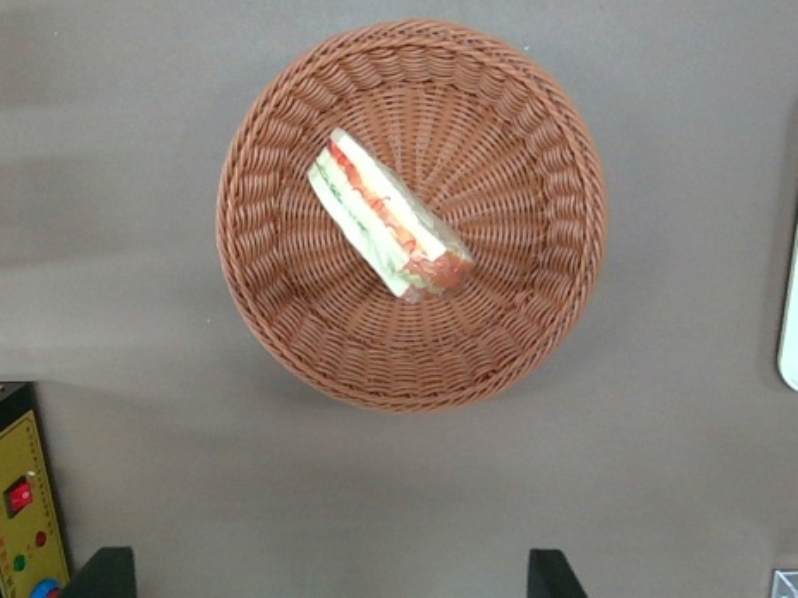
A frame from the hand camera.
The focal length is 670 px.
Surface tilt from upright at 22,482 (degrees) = 4
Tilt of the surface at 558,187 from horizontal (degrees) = 61
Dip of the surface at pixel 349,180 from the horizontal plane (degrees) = 45
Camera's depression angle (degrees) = 76
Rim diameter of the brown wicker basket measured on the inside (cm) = 27.5
